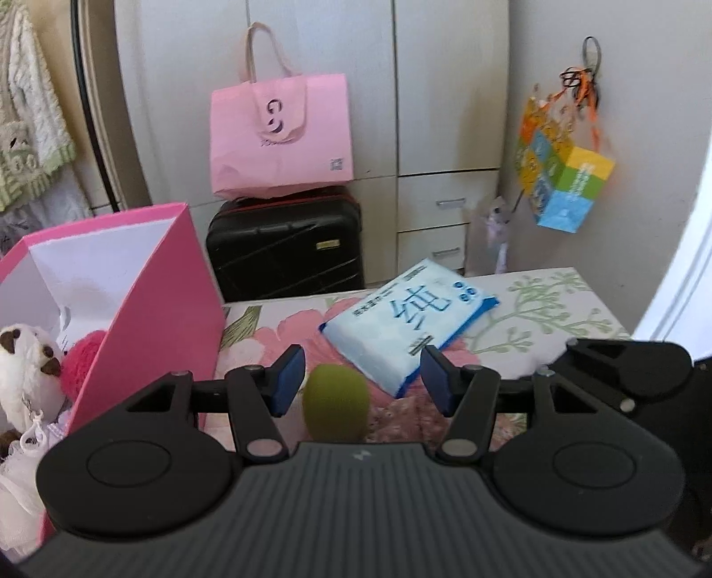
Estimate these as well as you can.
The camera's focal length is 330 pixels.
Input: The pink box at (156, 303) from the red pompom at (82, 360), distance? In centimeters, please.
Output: 11.2 centimeters
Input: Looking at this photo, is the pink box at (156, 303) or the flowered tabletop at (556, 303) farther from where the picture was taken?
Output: the flowered tabletop
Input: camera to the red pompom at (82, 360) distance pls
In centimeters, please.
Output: 17.5 centimeters
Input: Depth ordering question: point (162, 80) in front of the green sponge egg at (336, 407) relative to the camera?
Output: no
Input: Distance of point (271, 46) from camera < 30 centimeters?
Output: no
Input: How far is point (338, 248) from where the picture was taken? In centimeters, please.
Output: 72.4 centimeters
